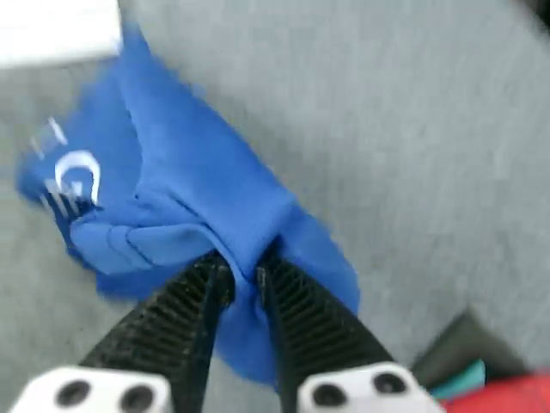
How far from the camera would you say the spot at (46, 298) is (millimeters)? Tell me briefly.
Approximately 260 mm.
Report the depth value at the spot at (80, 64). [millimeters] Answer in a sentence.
It's roughly 259 mm from the lens.
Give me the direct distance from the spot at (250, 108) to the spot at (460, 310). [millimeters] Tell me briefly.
About 218 mm, straight-line.
